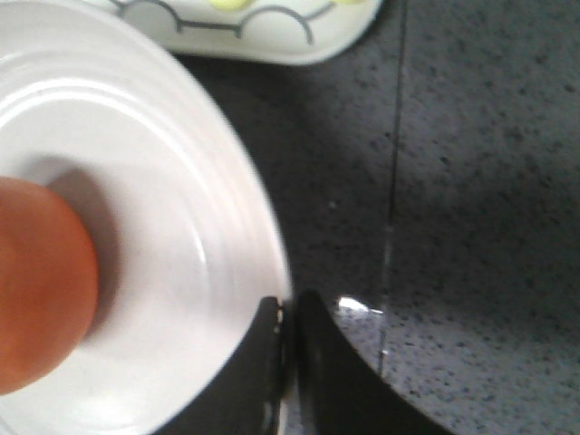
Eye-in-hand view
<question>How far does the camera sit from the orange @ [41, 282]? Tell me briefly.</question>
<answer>In camera coordinates, the orange @ [41, 282] has a depth of 14 centimetres.</answer>
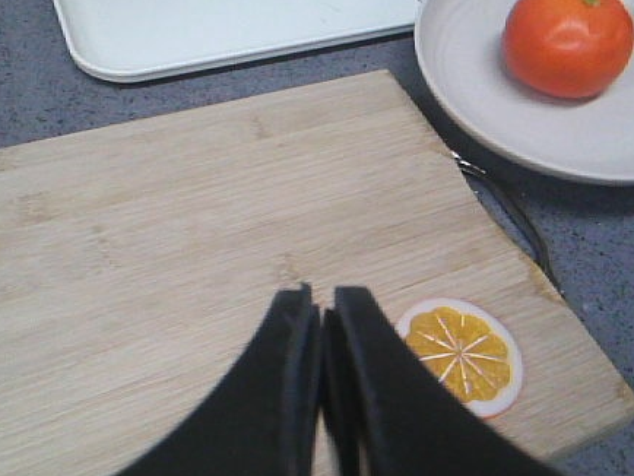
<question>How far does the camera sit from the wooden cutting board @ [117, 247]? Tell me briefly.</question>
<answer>In camera coordinates, the wooden cutting board @ [117, 247] has a depth of 34 centimetres.</answer>
